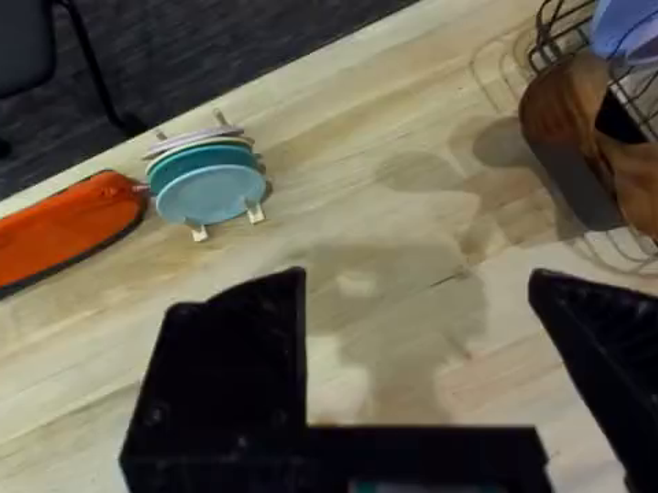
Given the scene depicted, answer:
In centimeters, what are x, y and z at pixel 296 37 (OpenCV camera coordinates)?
(-10.4, -66.9, 160.2)

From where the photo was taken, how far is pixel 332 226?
0.577m

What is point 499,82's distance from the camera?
59.9cm

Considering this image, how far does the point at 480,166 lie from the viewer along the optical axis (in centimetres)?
58.2

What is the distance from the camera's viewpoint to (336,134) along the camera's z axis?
59.6 centimetres

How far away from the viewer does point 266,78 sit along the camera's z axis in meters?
0.613

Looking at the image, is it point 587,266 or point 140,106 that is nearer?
point 587,266

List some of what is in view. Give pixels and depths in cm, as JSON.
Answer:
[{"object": "wooden holder", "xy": [255, 214], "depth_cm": 56.6}]

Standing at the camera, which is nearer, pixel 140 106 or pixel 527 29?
pixel 527 29

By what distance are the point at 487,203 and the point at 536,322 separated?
14.1 cm

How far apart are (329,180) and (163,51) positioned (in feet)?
4.210

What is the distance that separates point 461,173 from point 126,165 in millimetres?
399

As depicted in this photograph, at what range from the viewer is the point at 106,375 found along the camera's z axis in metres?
0.558

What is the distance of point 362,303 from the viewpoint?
1.839 ft

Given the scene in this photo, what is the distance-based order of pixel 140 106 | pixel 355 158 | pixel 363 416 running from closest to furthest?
pixel 363 416 → pixel 355 158 → pixel 140 106

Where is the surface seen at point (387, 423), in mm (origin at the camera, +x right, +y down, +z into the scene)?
(62, 191, 539)

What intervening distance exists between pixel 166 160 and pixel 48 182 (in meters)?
0.231

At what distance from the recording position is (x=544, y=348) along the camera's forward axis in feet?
1.789
